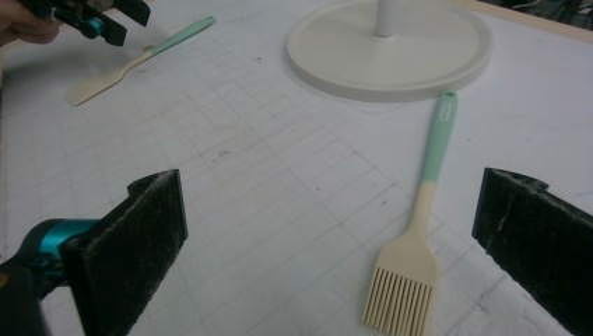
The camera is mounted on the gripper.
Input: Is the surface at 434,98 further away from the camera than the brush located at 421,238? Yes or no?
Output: Yes
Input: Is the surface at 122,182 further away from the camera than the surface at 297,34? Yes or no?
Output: No
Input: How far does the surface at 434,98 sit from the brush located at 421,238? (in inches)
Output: Approx. 5.5 inches
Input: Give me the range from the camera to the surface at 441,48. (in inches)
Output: Approx. 11.4 inches
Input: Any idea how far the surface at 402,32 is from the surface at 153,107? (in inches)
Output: Approx. 10.4 inches
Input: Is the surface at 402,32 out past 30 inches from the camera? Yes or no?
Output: No
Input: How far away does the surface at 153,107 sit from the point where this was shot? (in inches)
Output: Approx. 11.7 inches
